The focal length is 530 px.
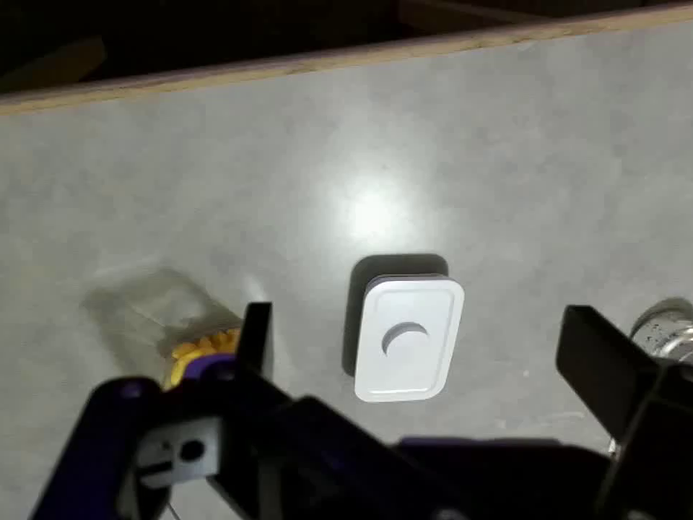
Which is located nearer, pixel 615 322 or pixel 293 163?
pixel 293 163

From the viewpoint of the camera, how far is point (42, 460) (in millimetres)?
594

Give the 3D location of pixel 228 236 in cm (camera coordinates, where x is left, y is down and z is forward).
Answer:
(11.4, -2.3, 50.6)

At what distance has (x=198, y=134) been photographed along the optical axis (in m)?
0.453

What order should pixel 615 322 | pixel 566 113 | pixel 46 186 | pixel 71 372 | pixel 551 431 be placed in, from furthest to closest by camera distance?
pixel 551 431 → pixel 615 322 → pixel 71 372 → pixel 566 113 → pixel 46 186

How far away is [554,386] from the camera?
68.9 centimetres

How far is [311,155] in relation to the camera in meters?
0.481

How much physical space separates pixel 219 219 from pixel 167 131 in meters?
0.092

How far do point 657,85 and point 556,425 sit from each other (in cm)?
44.6

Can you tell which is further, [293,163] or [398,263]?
[398,263]

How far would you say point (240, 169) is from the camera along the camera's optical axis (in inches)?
18.70

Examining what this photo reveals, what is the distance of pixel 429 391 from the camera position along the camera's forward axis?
2.065 feet

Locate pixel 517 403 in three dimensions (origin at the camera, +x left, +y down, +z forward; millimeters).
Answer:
(-220, 185, 693)

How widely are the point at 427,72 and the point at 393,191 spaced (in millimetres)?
111

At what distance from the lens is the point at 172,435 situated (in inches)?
4.20

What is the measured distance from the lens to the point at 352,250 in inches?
21.17

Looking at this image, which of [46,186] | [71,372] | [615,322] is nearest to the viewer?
[46,186]

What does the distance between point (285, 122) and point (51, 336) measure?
1.044 feet

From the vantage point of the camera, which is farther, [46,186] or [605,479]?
[46,186]

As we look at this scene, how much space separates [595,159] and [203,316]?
42.5 cm

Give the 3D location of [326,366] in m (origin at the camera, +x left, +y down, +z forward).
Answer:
(0.023, 0.122, 0.607)

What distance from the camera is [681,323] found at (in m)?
0.630

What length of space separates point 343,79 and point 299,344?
11.20 inches
